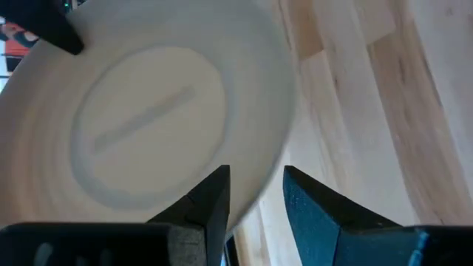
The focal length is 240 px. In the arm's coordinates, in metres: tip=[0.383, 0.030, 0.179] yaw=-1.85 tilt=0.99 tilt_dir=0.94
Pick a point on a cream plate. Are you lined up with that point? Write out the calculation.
Cream plate: pixel (128, 115)
Going straight down, the gripper lands at: (417, 149)
Gap right in the picture ~ -0.114 m
Gap up in the picture ~ 0.030 m
Picture right, in the arm's axes = (cos(yaw), sin(yaw)) = (cos(-1.85), sin(-1.85)) = (-0.276, -0.961)
Picture up, in the arm's axes = (-sin(yaw), cos(yaw)) = (0.961, -0.276)
Move = gap right * picture right + gap up * picture up = -0.114 * (-0.276, -0.961) + 0.030 * (0.961, -0.276) = (0.060, 0.101) m
New position = tip + move = (0.383, 0.030) + (0.060, 0.101) = (0.443, 0.131) m
Distance to move = sqrt(0.060**2 + 0.101**2) = 0.117 m
Lined up (within 0.02 m)? 0.117 >= 0.02, so no
